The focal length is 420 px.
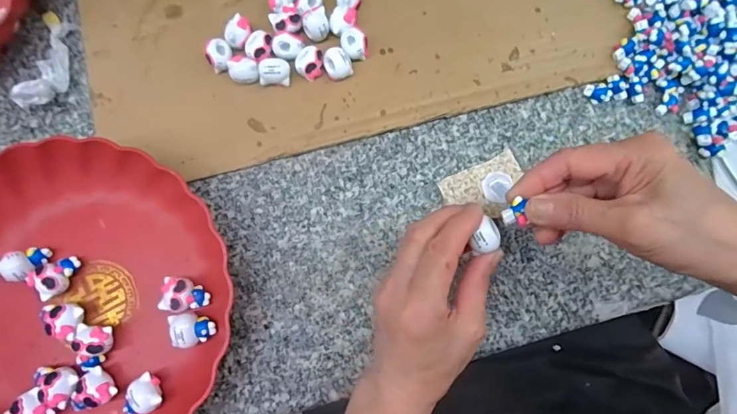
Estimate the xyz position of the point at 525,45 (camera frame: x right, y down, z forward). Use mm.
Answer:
(141, -146, 376)

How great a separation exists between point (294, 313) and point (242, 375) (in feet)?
0.203

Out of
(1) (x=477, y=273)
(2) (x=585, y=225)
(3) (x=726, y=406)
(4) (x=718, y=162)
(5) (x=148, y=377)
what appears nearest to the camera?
(2) (x=585, y=225)

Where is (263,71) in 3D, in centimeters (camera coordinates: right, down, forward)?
(-8.8, -11.3, 34.9)

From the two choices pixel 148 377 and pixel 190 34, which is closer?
pixel 148 377

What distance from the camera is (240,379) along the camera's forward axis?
0.327 metres

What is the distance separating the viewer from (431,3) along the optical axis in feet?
1.257

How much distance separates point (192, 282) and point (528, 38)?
0.358m

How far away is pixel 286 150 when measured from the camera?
0.353 m

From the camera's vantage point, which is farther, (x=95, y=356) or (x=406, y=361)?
(x=95, y=356)

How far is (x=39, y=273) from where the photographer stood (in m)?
0.319

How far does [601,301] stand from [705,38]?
0.239m

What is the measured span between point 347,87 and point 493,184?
0.496ft

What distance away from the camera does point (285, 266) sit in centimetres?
34.4

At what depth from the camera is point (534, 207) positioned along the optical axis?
0.247 metres

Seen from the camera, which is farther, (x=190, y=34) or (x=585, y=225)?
(x=190, y=34)

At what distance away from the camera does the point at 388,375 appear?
269mm

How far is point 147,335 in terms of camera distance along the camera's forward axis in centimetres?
33.1

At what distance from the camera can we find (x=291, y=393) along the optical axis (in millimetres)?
326

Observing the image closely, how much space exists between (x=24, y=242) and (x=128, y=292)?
0.099m

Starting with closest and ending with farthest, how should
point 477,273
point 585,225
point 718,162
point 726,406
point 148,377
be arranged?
point 585,225 → point 477,273 → point 148,377 → point 718,162 → point 726,406

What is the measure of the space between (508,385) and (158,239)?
364mm

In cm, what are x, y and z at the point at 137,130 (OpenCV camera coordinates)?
(-19.8, -6.6, 35.8)
